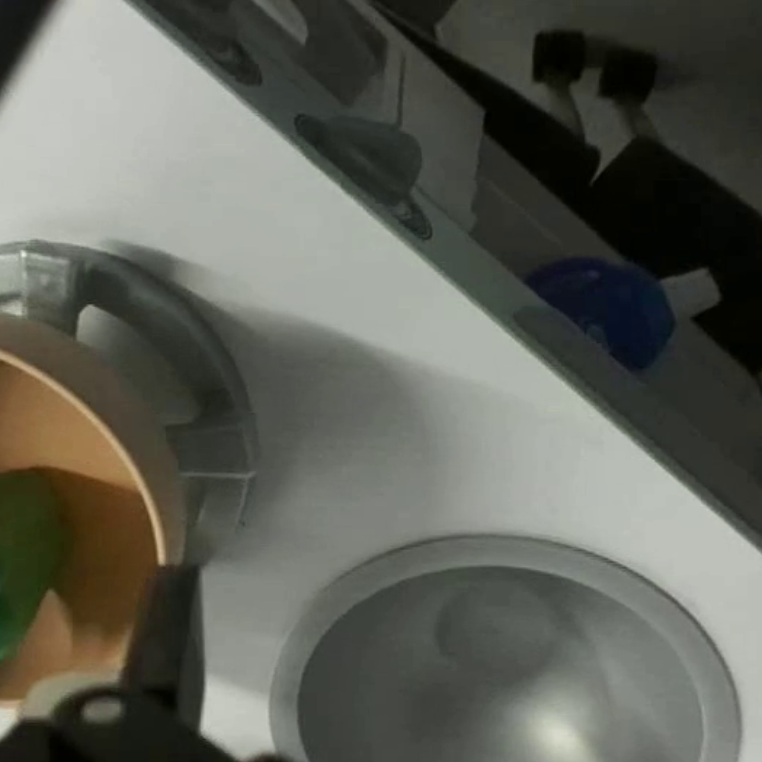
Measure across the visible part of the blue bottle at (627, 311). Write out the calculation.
Real size ≈ 7.2 cm
Endpoints: (563, 259), (668, 345)
Size in the image = √((668 - 563)² + (345 - 259)²) = 136 px
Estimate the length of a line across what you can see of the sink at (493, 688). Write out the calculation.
Real size ≈ 15.7 cm
Endpoints: (271, 698), (730, 678)
Size in the image = √((730 - 271)² + (698 - 678)²) = 459 px
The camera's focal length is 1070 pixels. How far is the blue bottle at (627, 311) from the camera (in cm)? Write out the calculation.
Distance = focal length × real size / size in the image = 1070 × 7.2 / 136 = 56.6 cm
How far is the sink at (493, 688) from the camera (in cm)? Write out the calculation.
Distance = focal length × real size / size in the image = 1070 × 15.7 / 459 = 36.6 cm
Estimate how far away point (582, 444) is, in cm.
32.2
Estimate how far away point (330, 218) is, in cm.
30.7
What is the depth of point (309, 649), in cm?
37.8
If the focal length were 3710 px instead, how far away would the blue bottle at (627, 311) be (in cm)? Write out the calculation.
Distance = focal length × real size / size in the image = 3710 × 7.2 / 136 = 196.4 cm
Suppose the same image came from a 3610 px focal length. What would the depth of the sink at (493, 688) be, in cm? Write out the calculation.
Distance = focal length × real size / size in the image = 3610 × 15.7 / 459 = 123.5 cm
